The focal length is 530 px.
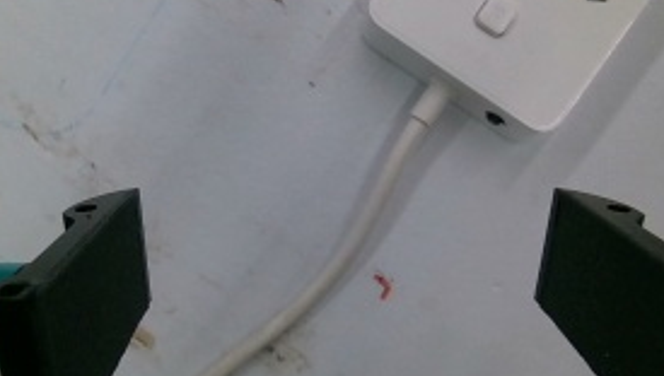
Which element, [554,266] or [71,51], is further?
[71,51]

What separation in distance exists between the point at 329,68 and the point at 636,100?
0.428ft

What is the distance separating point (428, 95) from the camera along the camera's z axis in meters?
0.216

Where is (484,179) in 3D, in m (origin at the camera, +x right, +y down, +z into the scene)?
(0.065, -0.003, 0.231)

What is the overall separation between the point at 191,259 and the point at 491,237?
0.432 ft

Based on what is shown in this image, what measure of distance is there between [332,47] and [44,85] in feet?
0.430

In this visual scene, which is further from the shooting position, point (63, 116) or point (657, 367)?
point (63, 116)

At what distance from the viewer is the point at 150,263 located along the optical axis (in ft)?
0.755

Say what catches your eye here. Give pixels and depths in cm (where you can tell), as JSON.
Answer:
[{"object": "thin white power cord", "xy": [317, 288]}, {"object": "white rectangular plastic power strip", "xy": [539, 18], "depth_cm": 20.3}]

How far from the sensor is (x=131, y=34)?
0.232 meters

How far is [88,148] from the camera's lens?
0.758ft

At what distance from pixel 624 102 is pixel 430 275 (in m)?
0.110

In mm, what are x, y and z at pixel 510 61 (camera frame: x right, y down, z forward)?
(66, -47, 202)

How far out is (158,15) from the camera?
232mm

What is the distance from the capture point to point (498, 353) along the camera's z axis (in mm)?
230

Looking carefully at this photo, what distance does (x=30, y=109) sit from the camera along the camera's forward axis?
0.759 ft

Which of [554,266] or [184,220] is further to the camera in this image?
[184,220]

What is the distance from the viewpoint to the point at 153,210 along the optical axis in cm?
23.1
